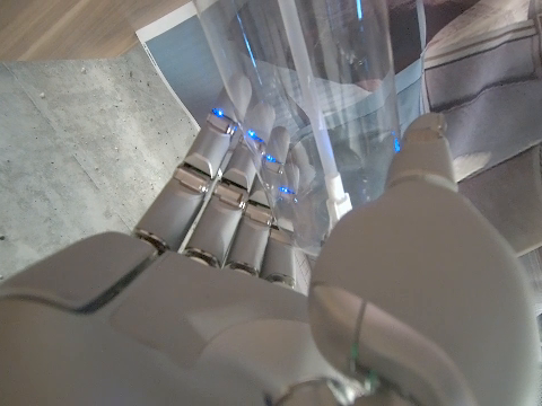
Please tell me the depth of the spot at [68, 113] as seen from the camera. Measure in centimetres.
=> 35.9 cm
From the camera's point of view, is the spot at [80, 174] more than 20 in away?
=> No
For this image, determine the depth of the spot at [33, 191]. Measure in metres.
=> 0.293 m
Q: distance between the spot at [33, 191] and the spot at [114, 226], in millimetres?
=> 98 mm
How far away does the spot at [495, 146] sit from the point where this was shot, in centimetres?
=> 39.4 cm
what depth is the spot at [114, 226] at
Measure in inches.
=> 14.5 in
